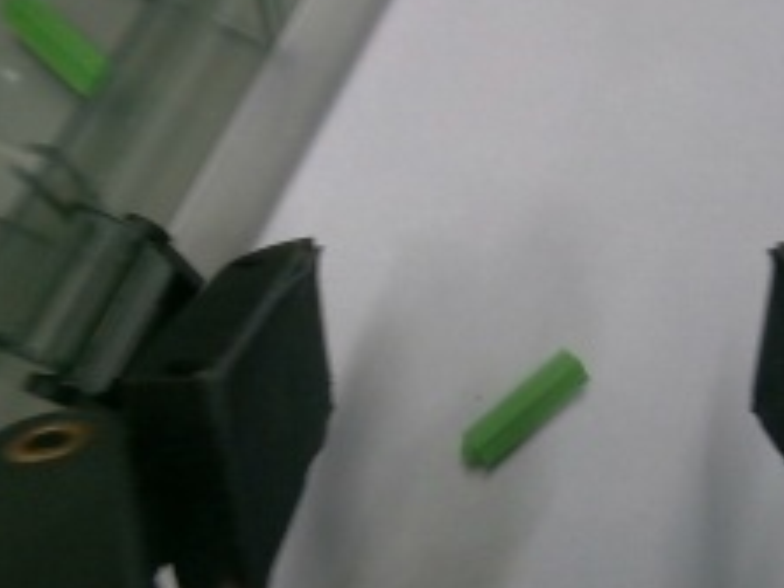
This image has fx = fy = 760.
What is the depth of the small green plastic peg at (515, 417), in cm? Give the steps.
Actual span: about 2.6 cm
Edges: (464, 464), (579, 362)
Span in the image = sqrt((579 - 464)^2 + (464 - 362)^2) = 154 px
Depth = focal length * actual span / span in the image = 760 * 2.6 / 154 = 12.8 cm
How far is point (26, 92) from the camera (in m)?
0.129
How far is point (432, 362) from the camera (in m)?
0.131
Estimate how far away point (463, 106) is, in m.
0.142
